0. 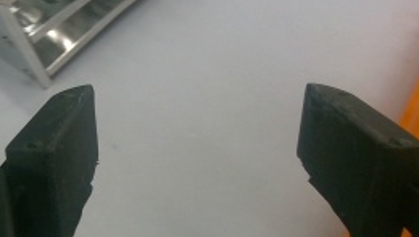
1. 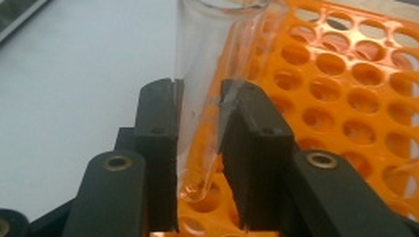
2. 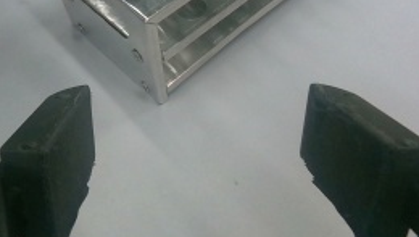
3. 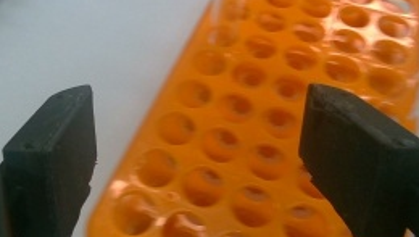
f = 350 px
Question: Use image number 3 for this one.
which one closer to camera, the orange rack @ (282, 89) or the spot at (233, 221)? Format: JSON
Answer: {"estimate": "spot at (233, 221)"}

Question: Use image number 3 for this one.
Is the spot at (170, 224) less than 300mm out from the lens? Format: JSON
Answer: {"estimate": true}

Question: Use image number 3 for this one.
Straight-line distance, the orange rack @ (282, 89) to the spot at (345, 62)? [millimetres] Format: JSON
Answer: {"estimate_mm": 42}

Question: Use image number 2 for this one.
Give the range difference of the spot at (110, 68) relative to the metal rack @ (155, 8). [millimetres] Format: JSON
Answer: {"estimate_mm": 72}

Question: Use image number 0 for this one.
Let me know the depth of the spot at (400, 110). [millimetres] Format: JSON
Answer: {"estimate_mm": 223}

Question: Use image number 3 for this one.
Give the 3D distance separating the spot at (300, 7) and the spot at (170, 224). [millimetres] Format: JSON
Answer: {"estimate_mm": 154}

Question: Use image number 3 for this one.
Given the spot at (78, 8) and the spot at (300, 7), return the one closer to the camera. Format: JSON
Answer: {"estimate": "spot at (300, 7)"}

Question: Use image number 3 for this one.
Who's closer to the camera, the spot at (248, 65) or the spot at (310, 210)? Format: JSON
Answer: {"estimate": "spot at (310, 210)"}

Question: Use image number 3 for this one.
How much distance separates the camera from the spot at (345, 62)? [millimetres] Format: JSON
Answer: {"estimate_mm": 200}

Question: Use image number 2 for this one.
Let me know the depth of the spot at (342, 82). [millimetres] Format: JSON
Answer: {"estimate_mm": 231}

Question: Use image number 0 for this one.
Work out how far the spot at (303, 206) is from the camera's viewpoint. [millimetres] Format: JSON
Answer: {"estimate_mm": 188}

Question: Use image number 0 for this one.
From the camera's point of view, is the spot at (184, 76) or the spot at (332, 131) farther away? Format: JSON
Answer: {"estimate": "spot at (184, 76)"}

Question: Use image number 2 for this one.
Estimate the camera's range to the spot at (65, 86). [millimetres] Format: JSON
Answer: {"estimate_mm": 224}

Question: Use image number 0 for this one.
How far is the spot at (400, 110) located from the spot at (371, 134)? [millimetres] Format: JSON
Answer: {"estimate_mm": 164}

